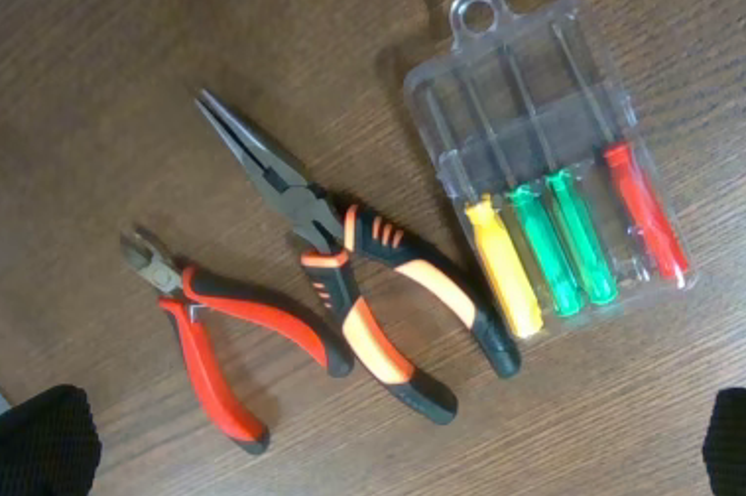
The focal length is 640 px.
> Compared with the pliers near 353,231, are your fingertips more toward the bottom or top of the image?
bottom
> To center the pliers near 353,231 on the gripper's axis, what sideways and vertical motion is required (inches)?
left by 0.7 in, down by 1.9 in
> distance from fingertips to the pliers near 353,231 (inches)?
6.2 in
